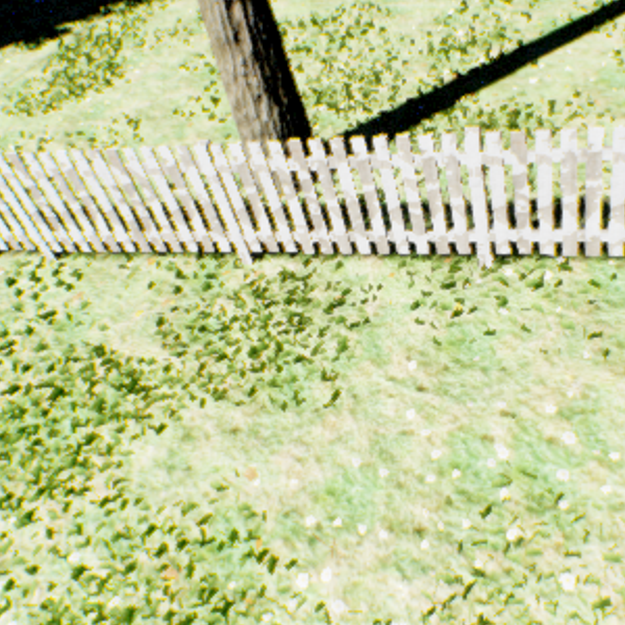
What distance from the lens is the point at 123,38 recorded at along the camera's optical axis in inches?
555

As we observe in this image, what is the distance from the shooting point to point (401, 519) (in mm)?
4455

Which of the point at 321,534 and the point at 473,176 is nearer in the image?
the point at 321,534

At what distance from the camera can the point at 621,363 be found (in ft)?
16.0

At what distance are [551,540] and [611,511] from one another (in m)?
0.44

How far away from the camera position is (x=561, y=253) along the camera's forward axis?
597 centimetres

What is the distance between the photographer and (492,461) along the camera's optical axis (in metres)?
4.53

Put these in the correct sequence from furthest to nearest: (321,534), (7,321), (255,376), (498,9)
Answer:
1. (498,9)
2. (7,321)
3. (255,376)
4. (321,534)

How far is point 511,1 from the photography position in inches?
428

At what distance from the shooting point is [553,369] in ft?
16.4

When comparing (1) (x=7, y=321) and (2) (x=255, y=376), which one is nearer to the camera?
(2) (x=255, y=376)

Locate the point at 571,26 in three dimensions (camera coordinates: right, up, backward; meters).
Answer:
(3.91, 4.29, -9.51)

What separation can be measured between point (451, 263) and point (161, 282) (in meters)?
3.06

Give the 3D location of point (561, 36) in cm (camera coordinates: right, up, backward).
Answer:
(371, 409, -942)

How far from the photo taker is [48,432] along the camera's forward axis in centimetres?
594

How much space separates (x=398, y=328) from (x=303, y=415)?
1162mm

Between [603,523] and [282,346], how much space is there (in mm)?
3062

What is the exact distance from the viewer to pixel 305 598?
4.23m

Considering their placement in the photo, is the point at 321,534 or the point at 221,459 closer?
the point at 321,534

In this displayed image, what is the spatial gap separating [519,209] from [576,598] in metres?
3.13

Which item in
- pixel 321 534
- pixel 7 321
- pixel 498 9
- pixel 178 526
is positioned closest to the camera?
pixel 321 534

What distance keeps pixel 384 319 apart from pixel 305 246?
1.24m

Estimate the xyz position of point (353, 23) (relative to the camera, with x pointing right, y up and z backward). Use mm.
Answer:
(786, 5120, -11772)
